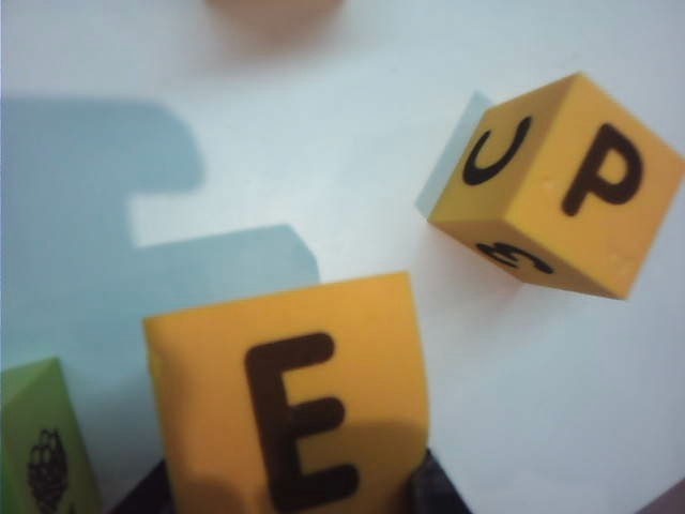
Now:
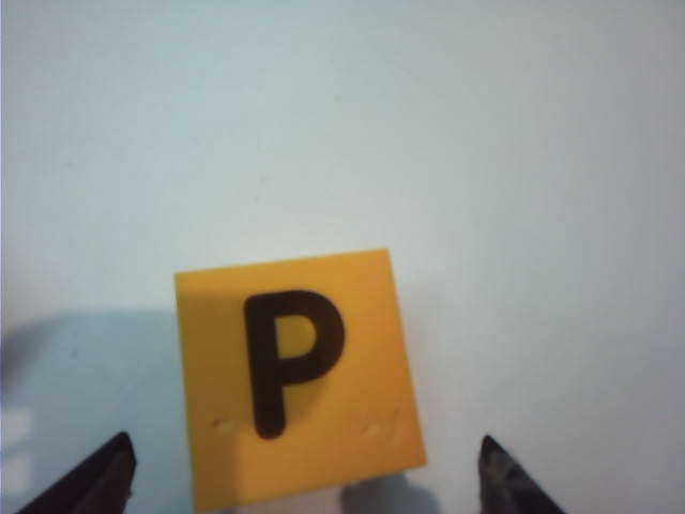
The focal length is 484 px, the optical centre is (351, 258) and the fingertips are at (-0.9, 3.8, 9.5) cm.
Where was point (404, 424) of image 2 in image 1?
[629, 268]
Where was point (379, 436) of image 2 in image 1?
[614, 262]
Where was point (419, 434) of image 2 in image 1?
[632, 279]
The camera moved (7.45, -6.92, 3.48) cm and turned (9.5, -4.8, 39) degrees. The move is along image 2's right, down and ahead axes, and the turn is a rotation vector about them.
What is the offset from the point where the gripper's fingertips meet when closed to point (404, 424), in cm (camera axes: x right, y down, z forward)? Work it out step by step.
Same point in image 1: (629, 268)
Lens distortion: small
Corrected for the turn = (629, 268) rotated by (-9.5, 4.8, -39) degrees = (646, 147)
Shift in y = 147 - 424 = -277 px
Pixels from centre = 147 - 258 = -111 px
Depth = (focal length × move down - pixels from centre × move ahead) / shift = (484 × (-6.92) - (-111) × 3.48) / (-277) = (-3349.28 - (-386.28)) / (-277) = -2963 / (-277) = 10.7 cm
Right of the camera = (x - centre x) × depth / focal length = (404 - 351) × 10.7 / 484 = 1.2 cm
Down from the camera = (y - centre y) × depth / focal length = (424 - 258) × 10.7 / 484 = 3.7 cm
From the fingertips = (right, down, depth) - fingertips = (1.2, 3.7, 10.7) - (-0.9, 3.8, 9.5) = (2.1, -0.1, 1.2) cm
Between the fingers? maybe
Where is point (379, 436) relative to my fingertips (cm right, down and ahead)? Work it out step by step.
Same point in image 1: (614, 262)
Lens distortion: small
Corrected for the turn = (614, 262) rotated by (-9.5, 4.8, -39) degrees = (629, 152)
Shift in y = 152 - 436 = -284 px
Pixels from centre = 152 - 258 = -106 px
Depth = (focal length × move down - pixels from centre × move ahead) / shift = (484 × (-6.92) - (-106) × 3.48) / (-284) = (-3349.28 - (-368.88)) / (-284) = -2980.4 / (-284) = 10.5 cm
Right of the camera = (x - centre x) × depth / focal length = (379 - 351) × 10.5 / 484 = 0.6 cm
Down from the camera = (y - centre y) × depth / focal length = (436 - 258) × 10.5 / 484 = 3.9 cm
From the fingertips = (right, down, depth) - fingertips = (0.6, 3.9, 10.5) - (-0.9, 3.8, 9.5) = (1.5, 0.1, 1.0) cm
Between the fingers? maybe
